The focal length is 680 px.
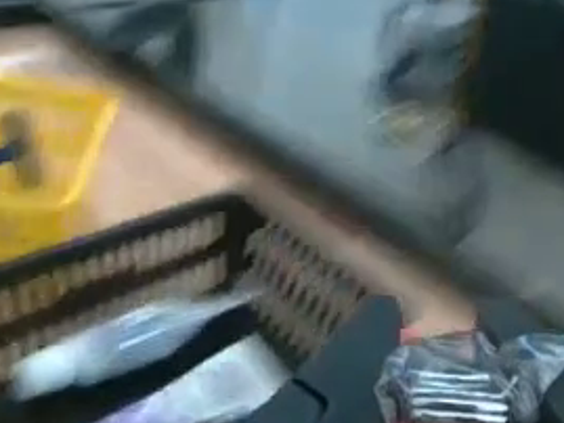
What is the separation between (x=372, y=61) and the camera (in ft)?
9.74

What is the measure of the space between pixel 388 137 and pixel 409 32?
90.8 centimetres

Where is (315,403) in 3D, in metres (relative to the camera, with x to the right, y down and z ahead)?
(0.004, 0.019, 0.069)

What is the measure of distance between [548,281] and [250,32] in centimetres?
179.9

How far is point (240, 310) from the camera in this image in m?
0.32

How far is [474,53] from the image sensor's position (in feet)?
7.61

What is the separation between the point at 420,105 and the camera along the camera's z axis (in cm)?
253.9

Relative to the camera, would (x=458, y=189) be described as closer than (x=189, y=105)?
No

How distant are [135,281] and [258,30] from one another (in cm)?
290.7

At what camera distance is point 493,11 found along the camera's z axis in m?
2.23

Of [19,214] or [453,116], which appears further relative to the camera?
[453,116]

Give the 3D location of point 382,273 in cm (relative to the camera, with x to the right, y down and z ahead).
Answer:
(5.7, 3.4, 37.6)

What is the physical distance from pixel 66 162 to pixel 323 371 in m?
0.34

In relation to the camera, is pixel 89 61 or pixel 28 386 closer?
pixel 28 386

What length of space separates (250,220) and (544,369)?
0.25 meters

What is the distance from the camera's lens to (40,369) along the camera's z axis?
27.4 cm

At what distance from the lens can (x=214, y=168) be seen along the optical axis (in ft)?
1.46

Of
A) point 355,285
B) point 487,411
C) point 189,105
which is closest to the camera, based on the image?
point 487,411

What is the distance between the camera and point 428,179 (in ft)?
7.04

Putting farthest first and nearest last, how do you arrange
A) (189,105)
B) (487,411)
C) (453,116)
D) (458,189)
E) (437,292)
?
(453,116) → (458,189) → (189,105) → (437,292) → (487,411)

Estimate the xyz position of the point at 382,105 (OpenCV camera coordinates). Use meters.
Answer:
(0.392, -0.406, 2.589)

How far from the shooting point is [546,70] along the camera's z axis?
2.19m

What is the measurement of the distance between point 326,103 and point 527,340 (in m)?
2.49
